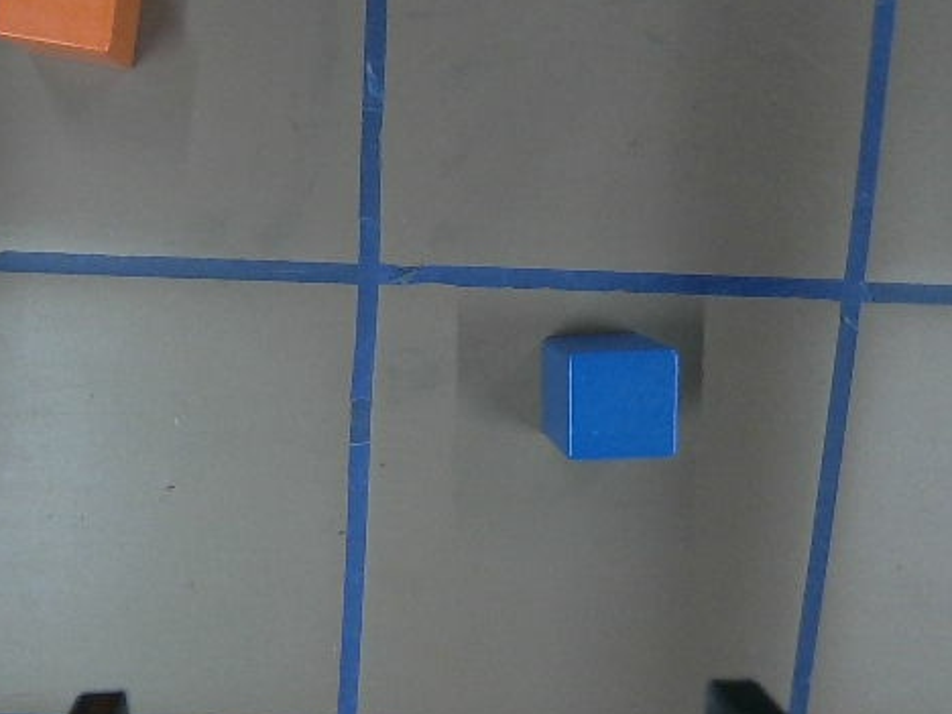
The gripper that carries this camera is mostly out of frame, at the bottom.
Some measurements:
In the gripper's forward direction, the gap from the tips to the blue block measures 257 mm.
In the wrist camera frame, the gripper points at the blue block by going up.
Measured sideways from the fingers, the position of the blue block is 104 mm right.
